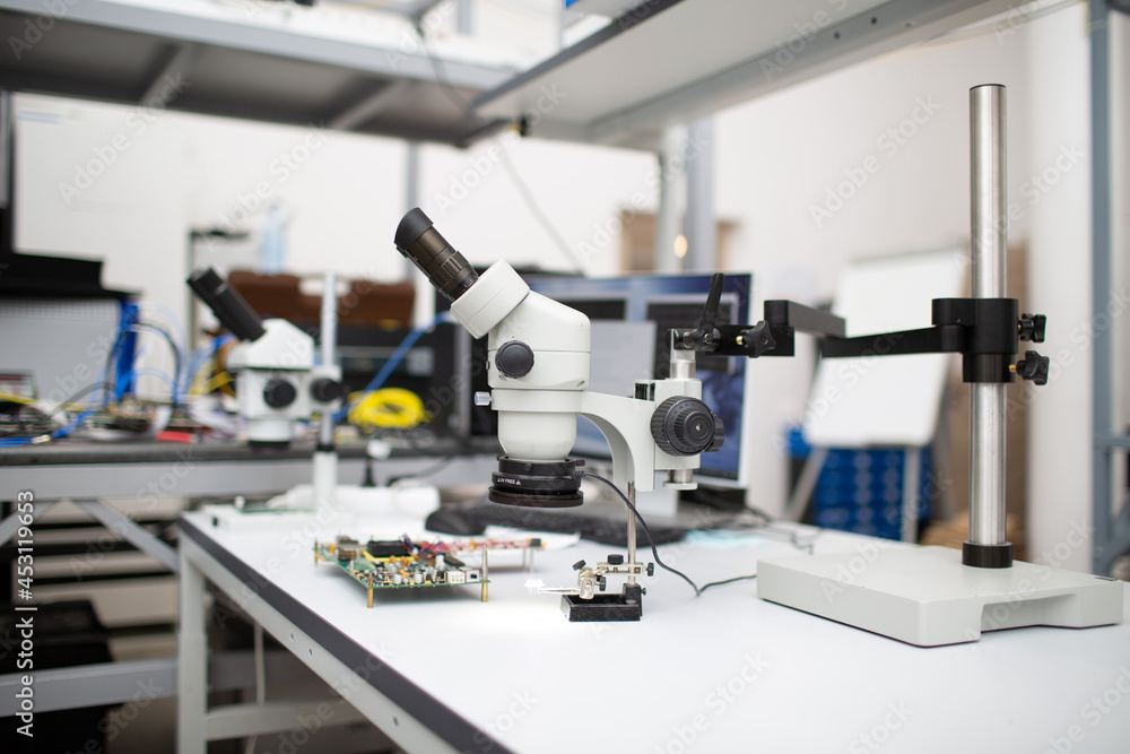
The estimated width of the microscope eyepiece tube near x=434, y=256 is 0.033 m.
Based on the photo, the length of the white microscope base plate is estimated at 0.329 m.
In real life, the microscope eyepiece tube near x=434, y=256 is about 0.085 m long.
